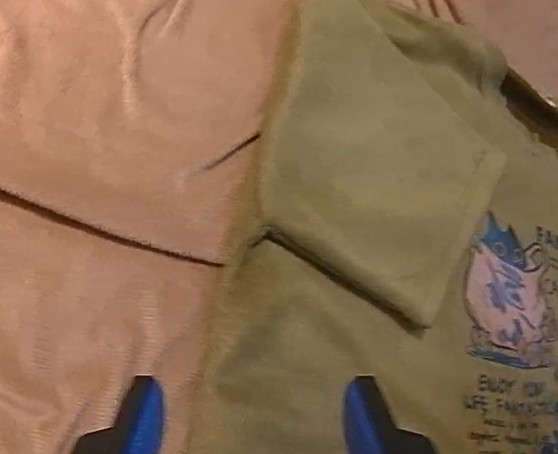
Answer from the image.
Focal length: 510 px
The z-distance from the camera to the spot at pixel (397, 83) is 0.340 meters.
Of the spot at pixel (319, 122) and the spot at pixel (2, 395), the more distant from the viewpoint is the spot at pixel (319, 122).
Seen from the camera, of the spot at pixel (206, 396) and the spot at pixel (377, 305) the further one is the spot at pixel (377, 305).
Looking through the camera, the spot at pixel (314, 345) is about 0.229 meters away.
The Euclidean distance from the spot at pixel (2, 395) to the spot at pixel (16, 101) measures 0.138 meters.
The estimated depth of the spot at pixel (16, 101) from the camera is 0.220 meters.
